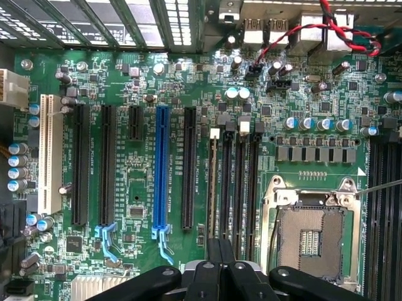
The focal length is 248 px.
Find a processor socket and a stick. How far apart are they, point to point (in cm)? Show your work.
Processor socket: at (312, 234), depth ≈ 19.2 cm
Stick: at (214, 182), depth ≈ 18.7 cm
Offset across the image ≈ 8.8 cm
Depth offset = 19.2 - 18.7 = 0.5 cm
Distance = sqrt(offset across the image^2 + depth offset^2) = sqrt(8.8^2 + 0.5^2) = 8.8 cm
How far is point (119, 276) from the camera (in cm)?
19.1
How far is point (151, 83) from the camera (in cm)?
19.1
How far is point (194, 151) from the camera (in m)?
0.188
